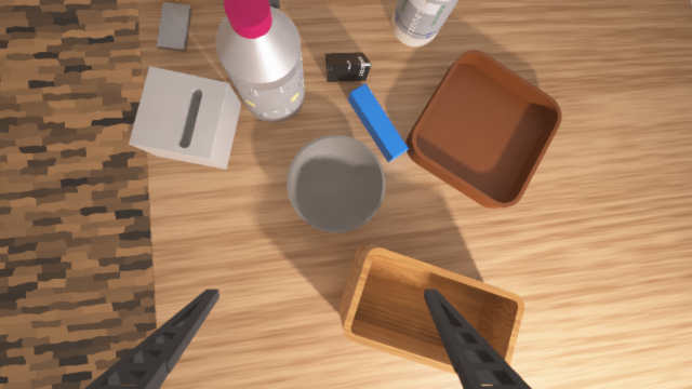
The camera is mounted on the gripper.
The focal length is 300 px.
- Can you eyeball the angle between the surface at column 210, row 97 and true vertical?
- 90°
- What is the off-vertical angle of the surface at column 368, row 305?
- 90°
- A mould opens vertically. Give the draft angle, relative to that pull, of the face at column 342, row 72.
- 0°
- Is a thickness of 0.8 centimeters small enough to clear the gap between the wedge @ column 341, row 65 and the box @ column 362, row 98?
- yes
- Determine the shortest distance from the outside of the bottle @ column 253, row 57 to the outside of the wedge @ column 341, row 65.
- 2.8 centimeters
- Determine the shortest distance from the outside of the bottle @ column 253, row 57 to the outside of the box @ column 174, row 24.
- 7.1 centimeters
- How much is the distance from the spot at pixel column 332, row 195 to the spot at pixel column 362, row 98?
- 10.9 centimeters
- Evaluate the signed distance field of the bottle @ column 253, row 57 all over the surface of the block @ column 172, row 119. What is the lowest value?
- 0.4 centimeters
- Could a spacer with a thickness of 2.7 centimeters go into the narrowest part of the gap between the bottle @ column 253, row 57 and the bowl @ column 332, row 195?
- yes
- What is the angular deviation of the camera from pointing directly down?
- 8°
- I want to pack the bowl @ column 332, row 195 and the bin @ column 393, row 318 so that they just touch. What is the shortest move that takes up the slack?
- 2.0 centimeters
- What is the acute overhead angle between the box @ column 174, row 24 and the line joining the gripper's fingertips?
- 86°
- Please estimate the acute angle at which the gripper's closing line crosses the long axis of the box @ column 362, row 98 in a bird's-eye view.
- 57°
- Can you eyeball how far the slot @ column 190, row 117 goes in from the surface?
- 1.7 centimeters
